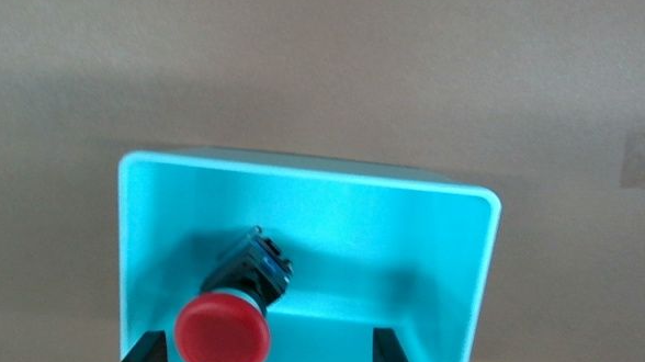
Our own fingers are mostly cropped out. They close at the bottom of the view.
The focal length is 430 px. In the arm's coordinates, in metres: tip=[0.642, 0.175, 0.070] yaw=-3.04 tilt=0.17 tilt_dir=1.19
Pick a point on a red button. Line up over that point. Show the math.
Red button: pixel (222, 332)
Where the gripper would land: (270, 345)
Gap right in the image ≈ -0.017 m
Gap up in the image ≈ 0.007 m
Image right, in the arm's axes = (cos(yaw), sin(yaw)) = (cos(-3.04), sin(-3.04)) = (-0.995, -0.101)
Image up, in the arm's axes = (-sin(yaw), cos(yaw)) = (0.101, -0.995)
Move = gap right × image right + gap up × image up = -0.017 × (-0.995, -0.101) + 0.007 × (0.101, -0.995) = (0.018, -0.005) m
New position = tip + move = (0.642, 0.175) + (0.018, -0.005) = (0.660, 0.170) m
Length of the move = √(0.018² + (-0.005)²) = 0.019 m
Lined up before moving (within 0.02 m)? 0.019 < 0.02, so yes
